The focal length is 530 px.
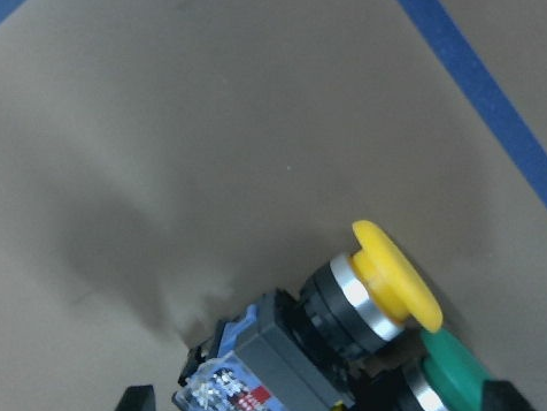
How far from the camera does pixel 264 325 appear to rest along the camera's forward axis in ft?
0.531

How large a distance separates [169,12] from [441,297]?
0.428 ft

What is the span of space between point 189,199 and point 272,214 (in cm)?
2.8

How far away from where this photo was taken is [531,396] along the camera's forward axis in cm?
19.3

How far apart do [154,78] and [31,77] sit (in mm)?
39

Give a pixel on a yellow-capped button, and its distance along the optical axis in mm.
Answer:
(391, 288), 155 mm

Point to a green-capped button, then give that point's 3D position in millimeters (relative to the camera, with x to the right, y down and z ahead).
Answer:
[452, 381], at (54, 53, 160)

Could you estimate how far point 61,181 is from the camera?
176mm

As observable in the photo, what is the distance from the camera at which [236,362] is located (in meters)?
0.161

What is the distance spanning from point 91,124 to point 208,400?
94 mm

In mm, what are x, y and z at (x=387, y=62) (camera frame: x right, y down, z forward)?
(36, -45, 168)

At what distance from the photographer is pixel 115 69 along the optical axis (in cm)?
16.8

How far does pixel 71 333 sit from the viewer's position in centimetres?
18.7

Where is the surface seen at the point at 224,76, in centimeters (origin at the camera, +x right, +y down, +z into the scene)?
(-1.5, -4.1, 16.9)

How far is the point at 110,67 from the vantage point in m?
0.168

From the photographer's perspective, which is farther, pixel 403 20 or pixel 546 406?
pixel 546 406

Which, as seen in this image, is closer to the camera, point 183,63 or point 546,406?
point 183,63

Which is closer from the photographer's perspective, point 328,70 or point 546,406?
point 328,70

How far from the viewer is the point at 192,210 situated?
0.583 feet
